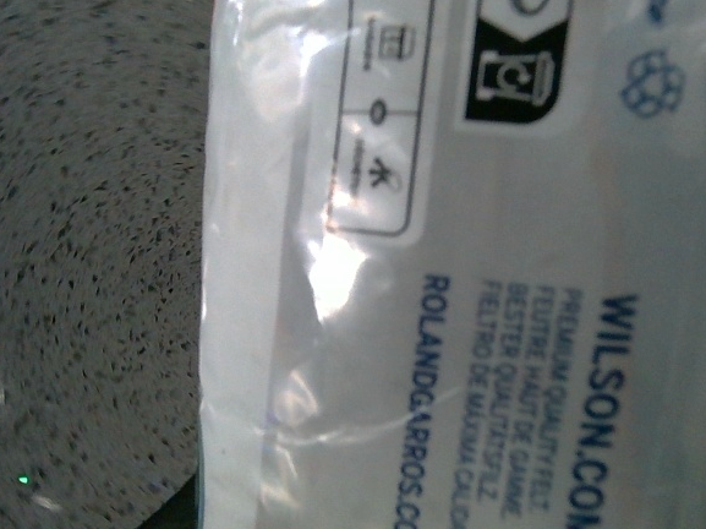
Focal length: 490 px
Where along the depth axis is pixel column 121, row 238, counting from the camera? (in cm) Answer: The camera is 14.0 centimetres from pixel column 121, row 238.
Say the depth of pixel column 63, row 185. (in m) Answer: It's about 0.140 metres away.
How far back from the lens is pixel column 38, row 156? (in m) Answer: Somewhere near 0.140 metres.
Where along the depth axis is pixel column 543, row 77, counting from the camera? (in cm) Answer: Pixel column 543, row 77 sits about 5.2 centimetres away.
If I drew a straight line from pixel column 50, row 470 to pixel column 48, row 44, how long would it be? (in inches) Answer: Around 4.8 inches, point to point.
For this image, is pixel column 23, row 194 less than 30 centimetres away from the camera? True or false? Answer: True.
